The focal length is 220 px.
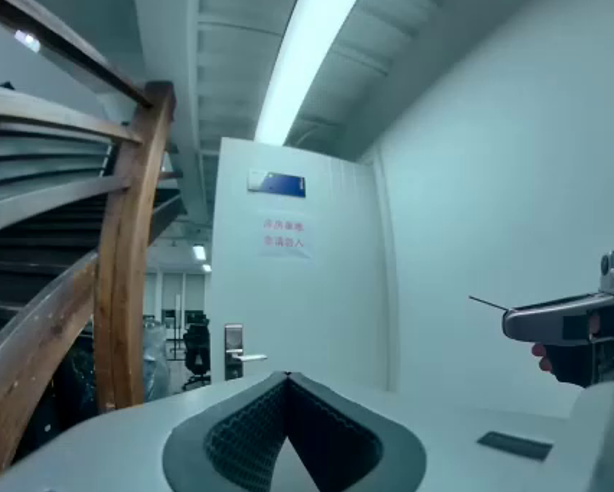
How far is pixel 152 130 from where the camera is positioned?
75.9cm

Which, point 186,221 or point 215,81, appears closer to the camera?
point 215,81

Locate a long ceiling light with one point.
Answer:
[310,38]

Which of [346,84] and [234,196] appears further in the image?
[346,84]

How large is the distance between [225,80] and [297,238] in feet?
3.588

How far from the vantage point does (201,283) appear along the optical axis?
3706mm

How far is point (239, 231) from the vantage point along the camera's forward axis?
0.856 metres

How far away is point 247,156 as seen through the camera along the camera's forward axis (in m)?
0.947

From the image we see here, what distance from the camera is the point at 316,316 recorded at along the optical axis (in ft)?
2.946

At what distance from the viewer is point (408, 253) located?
0.986 meters

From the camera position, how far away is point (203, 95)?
1.190m

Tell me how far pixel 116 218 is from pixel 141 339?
0.487m

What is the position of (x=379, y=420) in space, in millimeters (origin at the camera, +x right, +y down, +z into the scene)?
(26, 58, 59)

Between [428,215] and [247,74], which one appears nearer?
[428,215]

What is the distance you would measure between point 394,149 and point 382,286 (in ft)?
2.362

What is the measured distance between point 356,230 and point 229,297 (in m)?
0.679

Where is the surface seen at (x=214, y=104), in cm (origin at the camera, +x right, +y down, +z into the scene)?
(-60.2, -97.4, 127.7)

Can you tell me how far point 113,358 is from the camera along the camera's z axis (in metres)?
0.519
